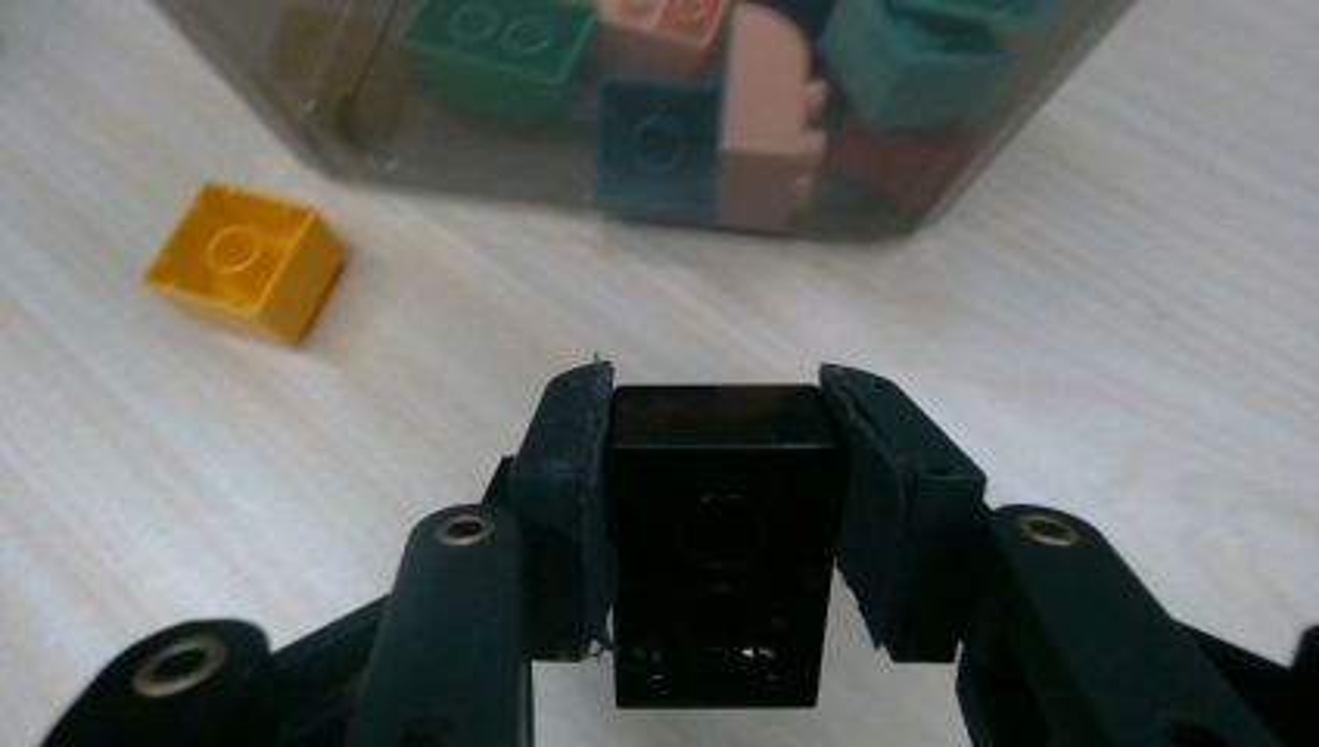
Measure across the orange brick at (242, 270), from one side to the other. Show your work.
Actual size ≈ 3.1 cm
Edge pixels: (224, 313), (274, 196)
Size in pixels = √((274 − 224)² + (313 − 196)²) = 127 px
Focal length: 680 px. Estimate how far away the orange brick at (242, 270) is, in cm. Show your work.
Distance from the camera = focal length × actual size ÷ size in pixels = 680 × 3.1 ÷ 127 = 16.6 cm
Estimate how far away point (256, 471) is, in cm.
16.6
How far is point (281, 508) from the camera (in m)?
0.162
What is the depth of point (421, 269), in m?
0.188
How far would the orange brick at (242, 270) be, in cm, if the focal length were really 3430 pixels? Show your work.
Distance from the camera = focal length × actual size ÷ size in pixels = 3430 × 3.1 ÷ 127 = 83.7 cm
